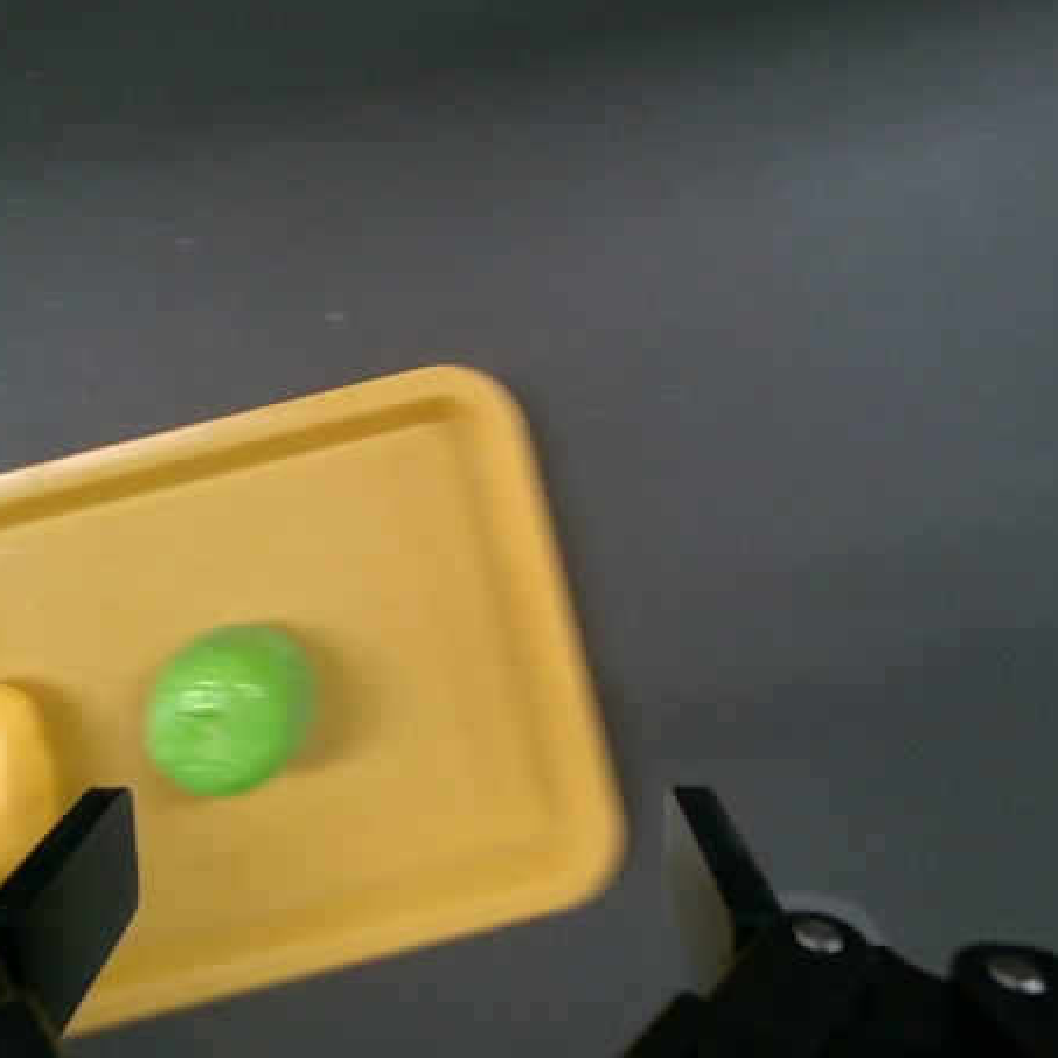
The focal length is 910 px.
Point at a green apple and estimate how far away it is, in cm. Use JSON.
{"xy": [232, 713], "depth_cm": 37.0}
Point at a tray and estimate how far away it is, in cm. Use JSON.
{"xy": [367, 519], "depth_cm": 44.1}
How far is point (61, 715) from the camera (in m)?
0.439
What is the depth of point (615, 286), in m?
0.442
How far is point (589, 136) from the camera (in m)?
0.439
